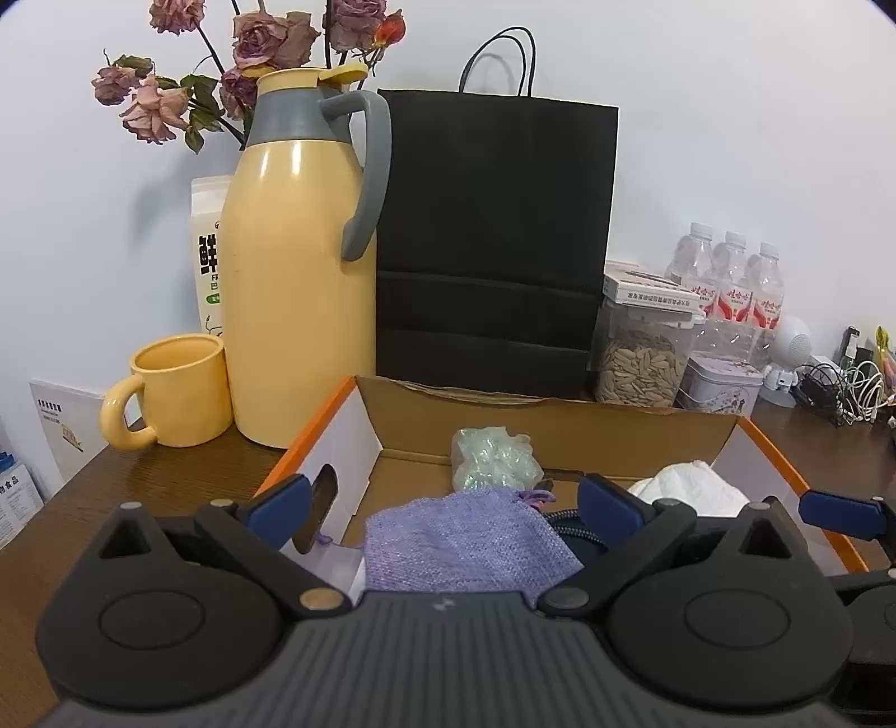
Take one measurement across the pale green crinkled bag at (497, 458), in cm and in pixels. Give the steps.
Physical span ≈ 5.5 cm
Opposite edges: (451, 460), (534, 457)
Span in the image = √((534 - 451)² + (460 - 457)²) = 83 px
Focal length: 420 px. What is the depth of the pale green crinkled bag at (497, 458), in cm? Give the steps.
Distance = focal length · physical span / span in the image = 420 · 5.5 / 83 = 27.8 cm
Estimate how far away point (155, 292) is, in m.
0.568
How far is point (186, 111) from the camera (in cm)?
29.5
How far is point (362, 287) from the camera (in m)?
0.321
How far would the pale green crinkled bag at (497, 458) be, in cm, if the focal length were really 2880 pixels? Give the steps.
Distance = focal length · physical span / span in the image = 2880 · 5.5 / 83 = 190.8 cm
